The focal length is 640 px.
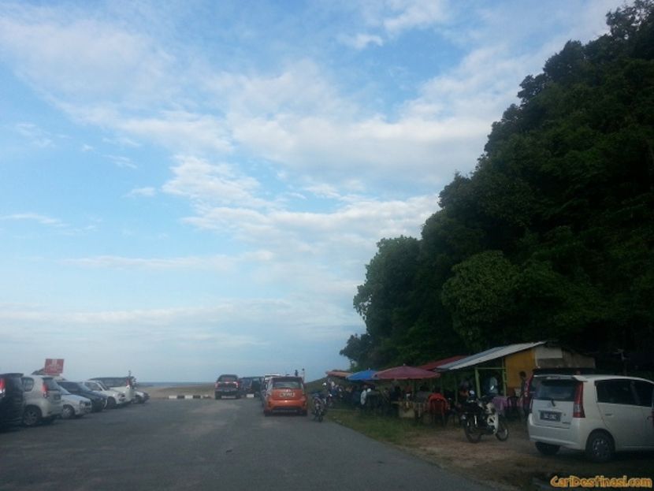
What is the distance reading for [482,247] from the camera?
35.5 m

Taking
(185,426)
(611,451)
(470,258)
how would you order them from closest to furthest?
(611,451), (185,426), (470,258)

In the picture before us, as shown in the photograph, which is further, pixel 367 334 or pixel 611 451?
pixel 367 334

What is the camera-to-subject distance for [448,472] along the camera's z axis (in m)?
11.2

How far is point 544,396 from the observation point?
13.0m

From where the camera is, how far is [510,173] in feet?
114

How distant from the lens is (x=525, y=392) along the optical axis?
19656 millimetres

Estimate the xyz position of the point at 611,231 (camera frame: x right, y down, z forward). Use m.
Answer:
(12.94, -0.64, 29.08)

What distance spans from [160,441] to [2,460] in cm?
412

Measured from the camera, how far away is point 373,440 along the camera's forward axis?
17.0m

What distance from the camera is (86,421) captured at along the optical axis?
24078 millimetres

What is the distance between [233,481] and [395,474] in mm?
2761

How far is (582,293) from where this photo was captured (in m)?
26.1

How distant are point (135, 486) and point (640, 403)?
952 centimetres

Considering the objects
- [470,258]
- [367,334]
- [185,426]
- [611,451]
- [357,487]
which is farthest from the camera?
[367,334]

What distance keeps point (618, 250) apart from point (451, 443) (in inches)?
558

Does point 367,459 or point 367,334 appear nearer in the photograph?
point 367,459

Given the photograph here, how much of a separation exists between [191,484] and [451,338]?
99.7 feet

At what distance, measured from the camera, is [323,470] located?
1120 cm

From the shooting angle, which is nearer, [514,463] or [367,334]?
[514,463]

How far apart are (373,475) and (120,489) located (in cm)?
401

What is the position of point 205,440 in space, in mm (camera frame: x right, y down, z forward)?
(-3099, 4954, 16297)

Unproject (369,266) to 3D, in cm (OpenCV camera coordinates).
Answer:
(374, 189, 5675)
